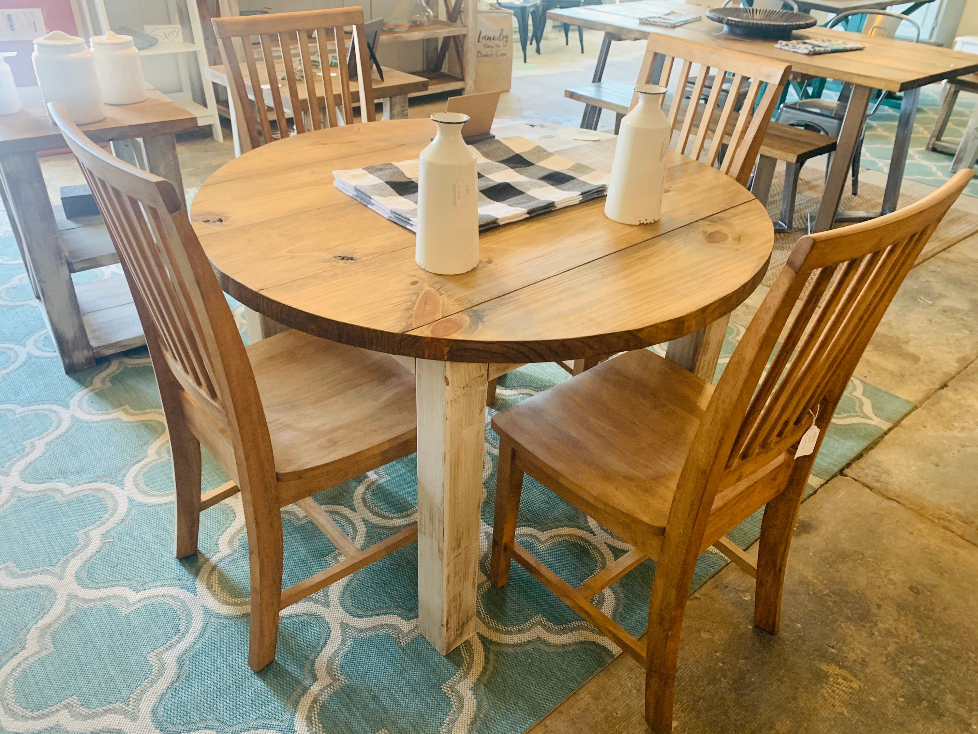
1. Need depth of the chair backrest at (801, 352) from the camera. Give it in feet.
It's about 4.2 feet away.
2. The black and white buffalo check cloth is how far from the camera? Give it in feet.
Estimated at 5.7 feet.
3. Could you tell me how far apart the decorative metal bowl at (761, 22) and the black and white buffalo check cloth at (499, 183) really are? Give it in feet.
My estimate is 6.8 feet.
